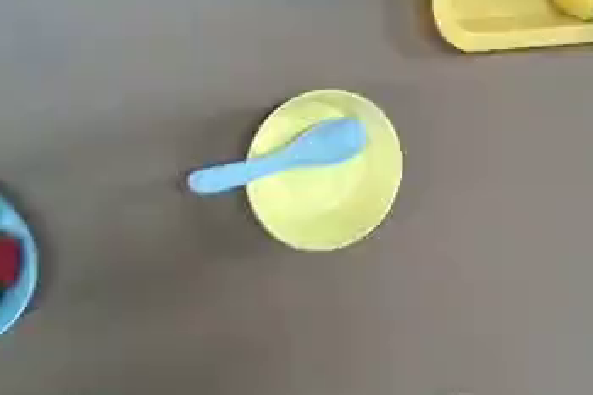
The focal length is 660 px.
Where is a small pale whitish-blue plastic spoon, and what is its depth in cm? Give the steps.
Location: (336, 139)
Edges: (188, 178), (364, 134)
Apparent size = sqrt((364 - 188)^2 + (178 - 134)^2) = 181 px
Physical size ≈ 13.9 cm
Distance = focal length * physical size / apparent size = 660 * 13.9 / 181 = 50.7 cm
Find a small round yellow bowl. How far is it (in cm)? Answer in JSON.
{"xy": [314, 207], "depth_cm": 52.2}
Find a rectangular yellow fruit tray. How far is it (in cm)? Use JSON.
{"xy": [490, 4], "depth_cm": 52.8}
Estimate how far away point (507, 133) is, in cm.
56.6
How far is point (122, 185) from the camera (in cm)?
48.0
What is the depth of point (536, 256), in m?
0.609
